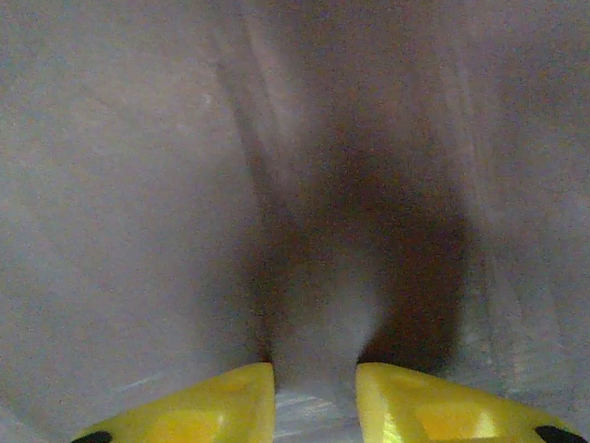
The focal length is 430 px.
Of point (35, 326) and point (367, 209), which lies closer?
point (367, 209)

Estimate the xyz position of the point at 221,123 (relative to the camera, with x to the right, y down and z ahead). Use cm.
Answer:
(-1.1, -1.5, 6.8)

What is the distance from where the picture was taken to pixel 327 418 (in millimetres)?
95

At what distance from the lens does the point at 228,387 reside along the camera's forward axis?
0.079m

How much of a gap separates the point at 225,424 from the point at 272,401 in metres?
0.018

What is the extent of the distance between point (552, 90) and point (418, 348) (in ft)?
0.166

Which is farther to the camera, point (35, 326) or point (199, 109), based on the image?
point (35, 326)

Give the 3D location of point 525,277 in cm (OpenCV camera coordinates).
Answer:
(3.9, 1.0, 7.1)

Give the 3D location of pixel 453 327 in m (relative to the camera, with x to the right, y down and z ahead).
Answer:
(0.029, 0.020, 0.078)

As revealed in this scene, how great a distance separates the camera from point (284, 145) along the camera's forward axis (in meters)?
0.068

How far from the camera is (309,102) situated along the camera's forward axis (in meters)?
0.064

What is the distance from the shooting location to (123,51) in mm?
65

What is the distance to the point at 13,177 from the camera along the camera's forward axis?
0.260ft

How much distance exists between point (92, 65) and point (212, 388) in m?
0.057

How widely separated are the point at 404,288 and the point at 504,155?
0.028 meters

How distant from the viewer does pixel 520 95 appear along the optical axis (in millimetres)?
58

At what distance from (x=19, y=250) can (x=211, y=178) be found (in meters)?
0.045

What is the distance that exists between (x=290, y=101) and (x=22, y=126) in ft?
0.151

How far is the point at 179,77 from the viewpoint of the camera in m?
0.066

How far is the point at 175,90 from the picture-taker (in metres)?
0.066

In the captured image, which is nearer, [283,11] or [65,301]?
[283,11]
